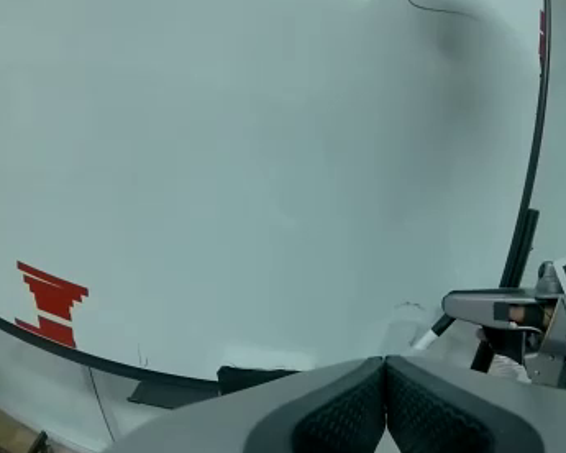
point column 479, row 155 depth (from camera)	0.255 metres
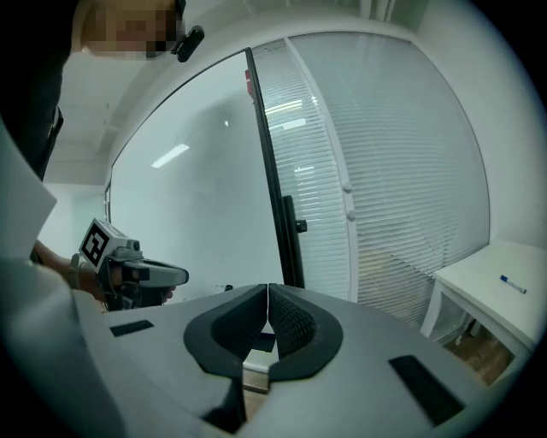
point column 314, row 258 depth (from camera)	0.511 metres
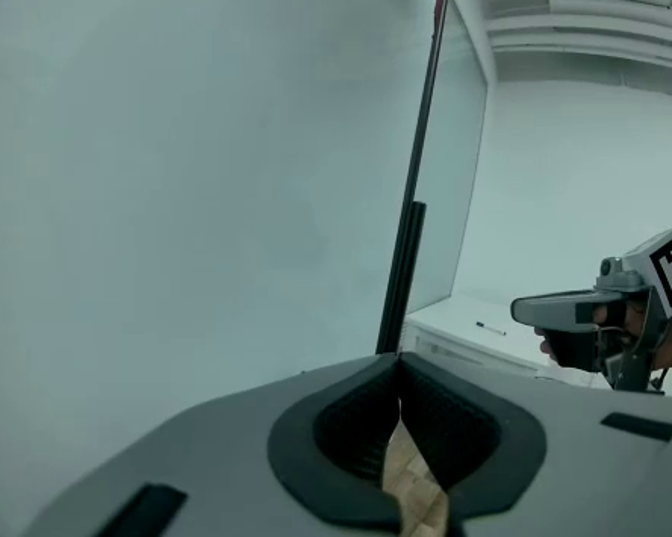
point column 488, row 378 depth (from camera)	0.066 metres
